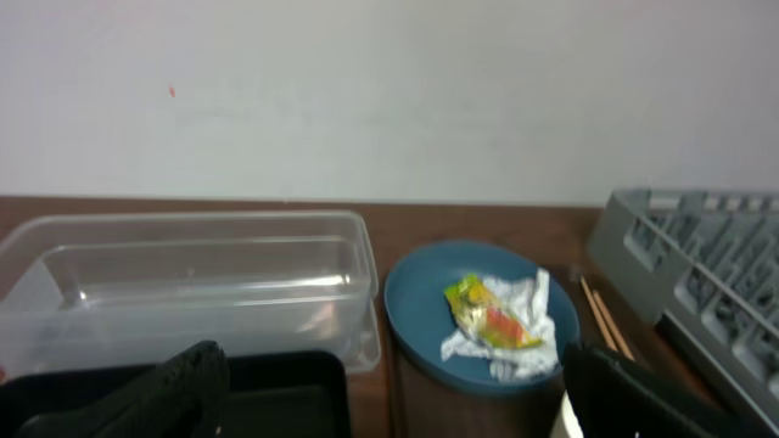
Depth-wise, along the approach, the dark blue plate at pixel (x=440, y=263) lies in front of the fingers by 343 mm.
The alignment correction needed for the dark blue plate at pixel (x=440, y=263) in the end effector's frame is 58 mm to the right and 190 mm down.
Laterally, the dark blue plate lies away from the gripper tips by 58 mm to the right.
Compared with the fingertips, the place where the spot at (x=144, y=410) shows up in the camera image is lower.
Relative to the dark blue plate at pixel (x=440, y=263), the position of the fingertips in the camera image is lower.
